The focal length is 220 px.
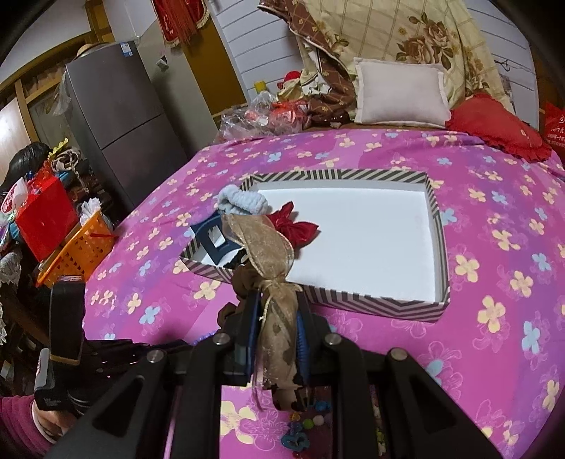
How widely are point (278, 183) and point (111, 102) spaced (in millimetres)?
1305

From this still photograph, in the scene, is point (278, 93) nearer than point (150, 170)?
Yes

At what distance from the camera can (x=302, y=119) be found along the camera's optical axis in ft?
2.679

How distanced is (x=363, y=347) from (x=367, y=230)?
0.508 ft

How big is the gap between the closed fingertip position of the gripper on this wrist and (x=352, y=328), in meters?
0.102

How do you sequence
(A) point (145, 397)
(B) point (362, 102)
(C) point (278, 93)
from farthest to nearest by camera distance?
(C) point (278, 93)
(B) point (362, 102)
(A) point (145, 397)

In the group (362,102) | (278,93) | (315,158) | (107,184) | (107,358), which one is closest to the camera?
(107,358)

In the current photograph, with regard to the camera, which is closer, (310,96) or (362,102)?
(362,102)

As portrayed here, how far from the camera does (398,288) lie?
192mm

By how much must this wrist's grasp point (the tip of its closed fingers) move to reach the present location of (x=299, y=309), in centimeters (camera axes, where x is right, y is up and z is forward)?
(1.2, 0.4, -3.0)

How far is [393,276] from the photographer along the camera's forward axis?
8.05 inches

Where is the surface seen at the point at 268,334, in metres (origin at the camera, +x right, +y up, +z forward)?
(-0.002, -0.044, 0.096)

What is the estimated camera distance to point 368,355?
0.068m

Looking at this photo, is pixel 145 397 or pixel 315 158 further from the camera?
pixel 315 158

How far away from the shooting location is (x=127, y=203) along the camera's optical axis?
1.137m

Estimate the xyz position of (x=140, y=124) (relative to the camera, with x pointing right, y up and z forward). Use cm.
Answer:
(-84.8, 75.4, 104.7)

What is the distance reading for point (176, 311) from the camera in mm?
269

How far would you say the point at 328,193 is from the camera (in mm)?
350

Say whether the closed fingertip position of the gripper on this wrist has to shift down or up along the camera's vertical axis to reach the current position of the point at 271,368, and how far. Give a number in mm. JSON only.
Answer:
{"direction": "down", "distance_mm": 23}

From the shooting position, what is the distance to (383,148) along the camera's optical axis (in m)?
0.393

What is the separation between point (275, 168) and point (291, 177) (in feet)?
0.465

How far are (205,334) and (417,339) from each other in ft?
0.739

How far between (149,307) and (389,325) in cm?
32.7

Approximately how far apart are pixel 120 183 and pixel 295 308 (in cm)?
136.2

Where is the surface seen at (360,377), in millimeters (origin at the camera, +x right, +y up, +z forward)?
(28, -43, 54)

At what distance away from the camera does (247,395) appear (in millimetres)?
163

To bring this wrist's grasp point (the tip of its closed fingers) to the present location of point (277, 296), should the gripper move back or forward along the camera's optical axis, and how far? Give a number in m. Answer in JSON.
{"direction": "back", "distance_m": 0.022}
